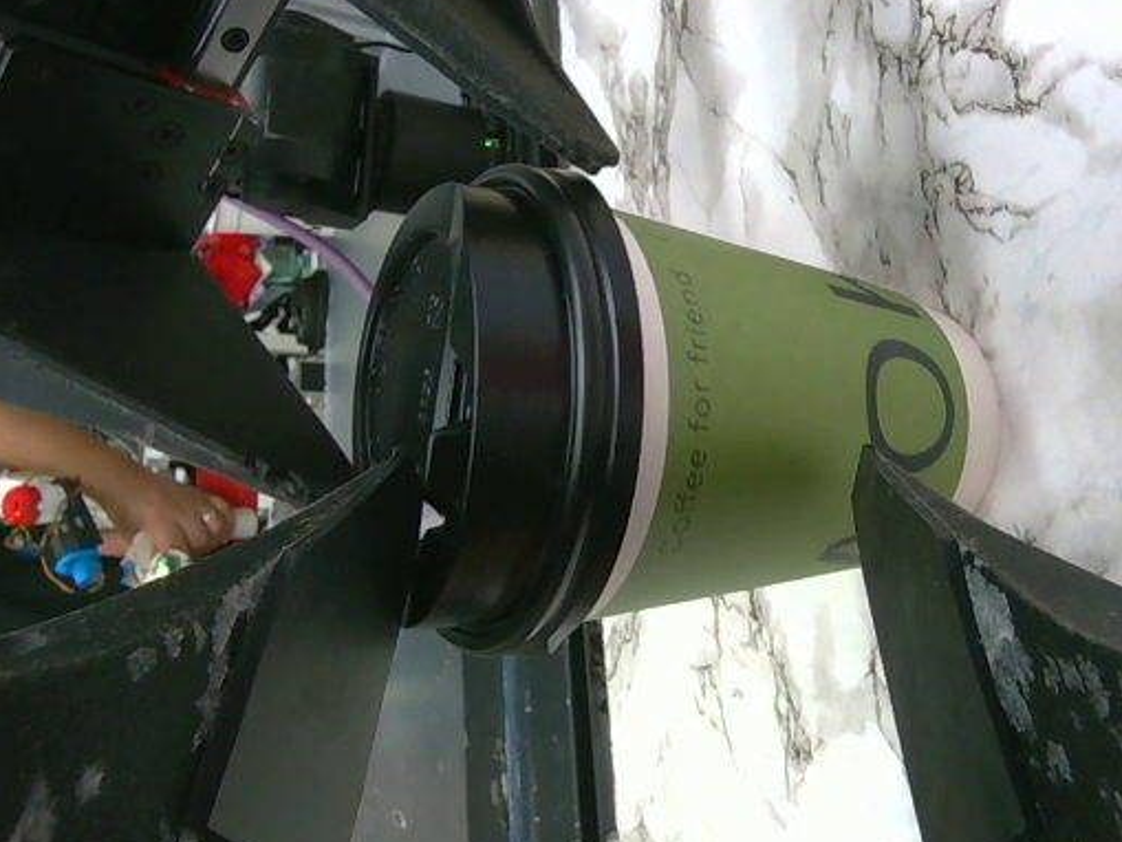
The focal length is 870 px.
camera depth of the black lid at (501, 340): 12 centimeters
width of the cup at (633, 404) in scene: 7 centimeters
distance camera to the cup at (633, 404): 12 centimeters
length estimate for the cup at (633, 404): 12 centimeters
